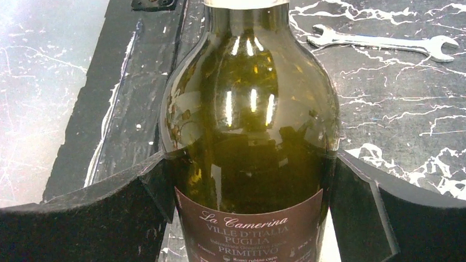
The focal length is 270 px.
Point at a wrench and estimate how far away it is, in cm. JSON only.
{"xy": [427, 46], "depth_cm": 31.7}
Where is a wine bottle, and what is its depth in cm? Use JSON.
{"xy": [249, 123], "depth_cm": 8.7}
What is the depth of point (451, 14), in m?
0.34
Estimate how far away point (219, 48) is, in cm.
9.3
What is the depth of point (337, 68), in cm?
32.7
